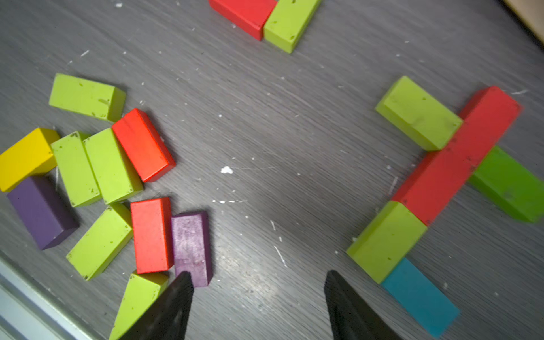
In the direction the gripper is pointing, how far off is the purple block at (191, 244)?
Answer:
5.7 cm
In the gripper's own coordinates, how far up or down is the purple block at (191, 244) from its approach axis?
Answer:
3.7 cm down
